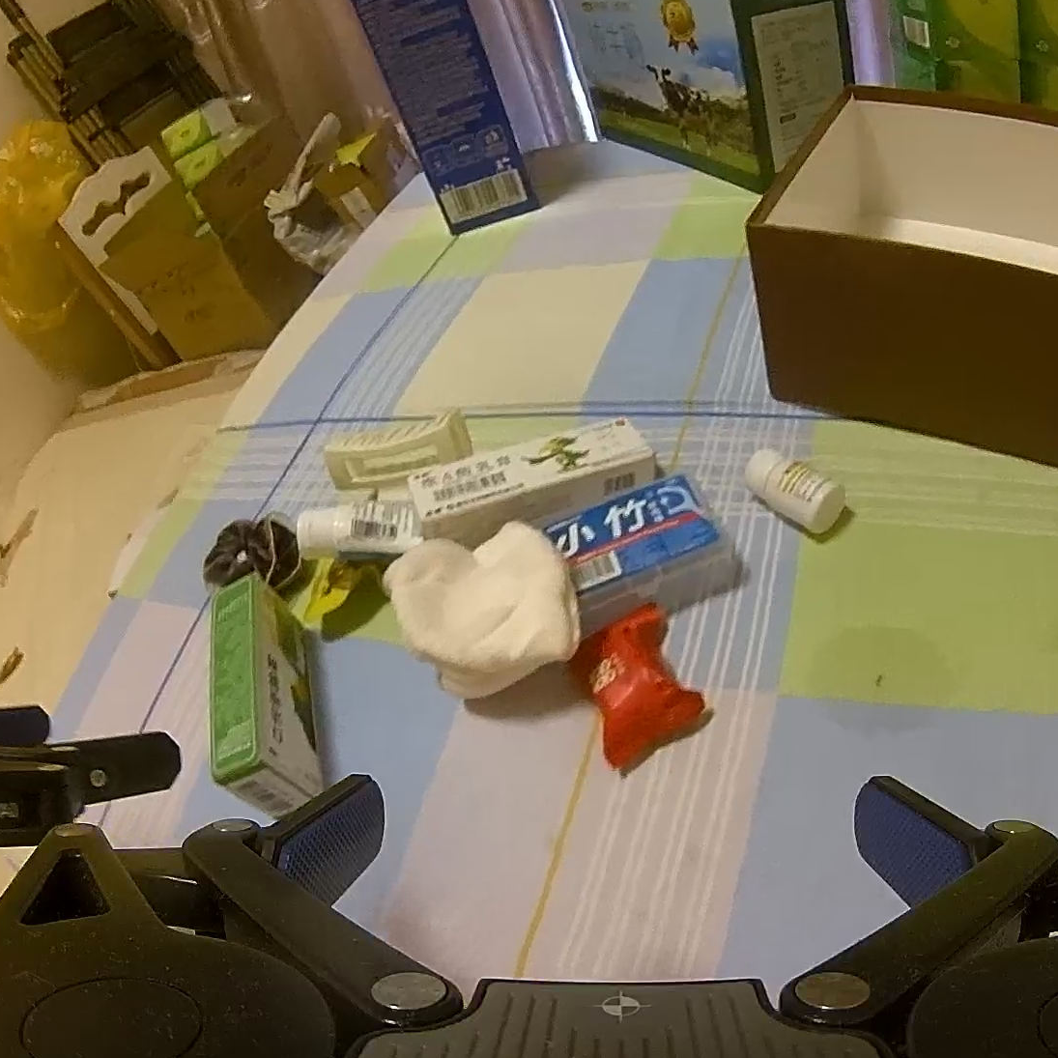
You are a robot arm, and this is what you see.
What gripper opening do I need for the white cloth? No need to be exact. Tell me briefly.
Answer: It measures about 3 inches.
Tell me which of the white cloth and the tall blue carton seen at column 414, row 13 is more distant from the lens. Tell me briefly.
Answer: Farther: the tall blue carton
